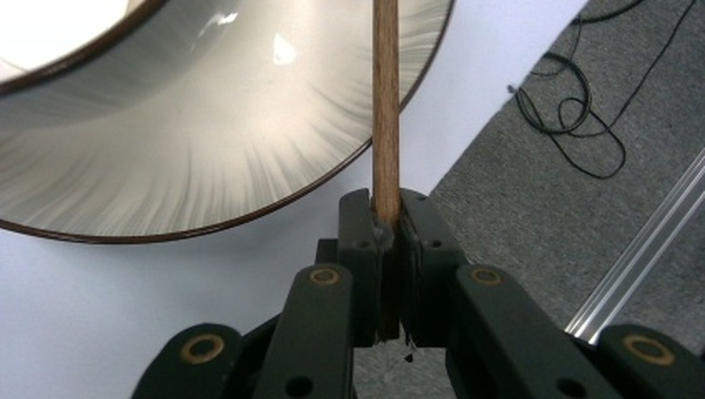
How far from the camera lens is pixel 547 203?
866mm

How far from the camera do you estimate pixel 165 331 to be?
126 mm

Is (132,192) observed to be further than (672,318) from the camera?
No

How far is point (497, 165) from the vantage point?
33.28 inches

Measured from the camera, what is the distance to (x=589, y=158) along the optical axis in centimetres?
87.6

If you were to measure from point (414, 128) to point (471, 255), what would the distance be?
2.515 feet

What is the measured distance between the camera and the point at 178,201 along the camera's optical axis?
0.346 feet

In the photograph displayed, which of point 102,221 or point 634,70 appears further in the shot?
point 634,70

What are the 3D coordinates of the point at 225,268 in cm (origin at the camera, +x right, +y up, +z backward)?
(-4.5, -2.5, -12.8)

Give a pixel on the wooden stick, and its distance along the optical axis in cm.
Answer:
(384,107), 9.0 cm

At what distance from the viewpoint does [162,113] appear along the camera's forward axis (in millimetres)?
117

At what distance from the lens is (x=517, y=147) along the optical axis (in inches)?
33.47

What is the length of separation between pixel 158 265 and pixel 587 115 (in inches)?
39.72

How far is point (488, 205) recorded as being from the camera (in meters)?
0.84

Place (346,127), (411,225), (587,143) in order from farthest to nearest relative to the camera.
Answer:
(587,143), (346,127), (411,225)

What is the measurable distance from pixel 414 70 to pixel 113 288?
0.12 metres

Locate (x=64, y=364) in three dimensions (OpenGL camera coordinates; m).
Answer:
(-0.097, -0.056, -0.121)

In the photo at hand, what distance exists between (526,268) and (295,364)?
3.050ft
